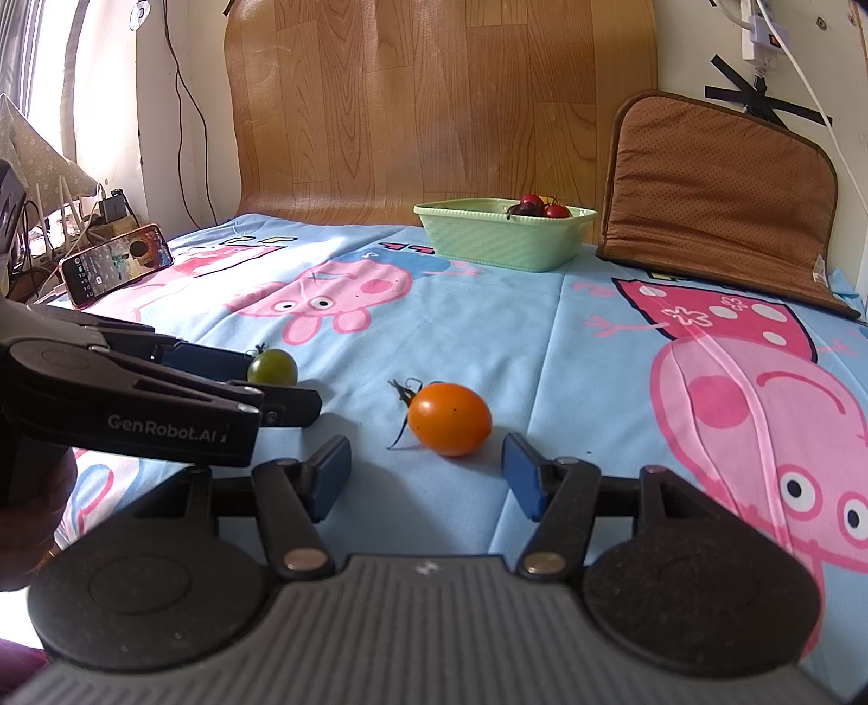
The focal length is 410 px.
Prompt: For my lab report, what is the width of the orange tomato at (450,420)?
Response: Approximately 34 mm.

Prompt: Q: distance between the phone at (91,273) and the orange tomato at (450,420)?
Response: Approximately 506 mm.

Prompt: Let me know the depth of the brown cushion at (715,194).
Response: Approximately 417 mm.

